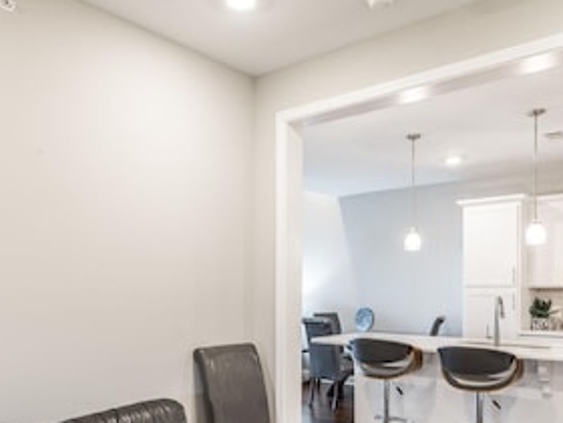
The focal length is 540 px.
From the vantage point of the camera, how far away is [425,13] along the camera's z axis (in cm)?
295

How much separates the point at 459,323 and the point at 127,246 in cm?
529

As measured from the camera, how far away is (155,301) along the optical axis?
9.75ft

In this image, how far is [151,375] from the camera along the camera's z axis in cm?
288

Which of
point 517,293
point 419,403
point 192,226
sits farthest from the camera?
point 517,293

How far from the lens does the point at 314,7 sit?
9.52 feet

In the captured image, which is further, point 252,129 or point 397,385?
point 397,385

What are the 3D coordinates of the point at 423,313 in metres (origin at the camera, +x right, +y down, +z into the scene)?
(1.94, 1.42, 7.34)

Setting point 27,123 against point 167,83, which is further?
point 167,83

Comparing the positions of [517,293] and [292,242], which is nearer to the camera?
[292,242]

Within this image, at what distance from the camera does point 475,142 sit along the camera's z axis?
5.42 meters

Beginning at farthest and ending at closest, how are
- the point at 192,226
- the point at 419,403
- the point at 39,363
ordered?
the point at 419,403
the point at 192,226
the point at 39,363

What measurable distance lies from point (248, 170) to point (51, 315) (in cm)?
162

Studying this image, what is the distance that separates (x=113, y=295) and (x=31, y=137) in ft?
2.74

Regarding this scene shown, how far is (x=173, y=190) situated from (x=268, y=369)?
49.7 inches

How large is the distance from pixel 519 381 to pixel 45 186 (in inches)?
139

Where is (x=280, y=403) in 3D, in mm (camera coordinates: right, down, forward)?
(-6, 1244, 3351)

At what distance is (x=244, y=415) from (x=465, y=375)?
1.75m

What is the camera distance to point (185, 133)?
3289 mm

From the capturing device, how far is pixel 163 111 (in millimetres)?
3183

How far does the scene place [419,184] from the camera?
7.52 metres

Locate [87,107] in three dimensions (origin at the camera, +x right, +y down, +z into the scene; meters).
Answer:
(-0.96, -0.49, 2.80)

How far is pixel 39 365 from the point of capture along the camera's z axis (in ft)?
7.93
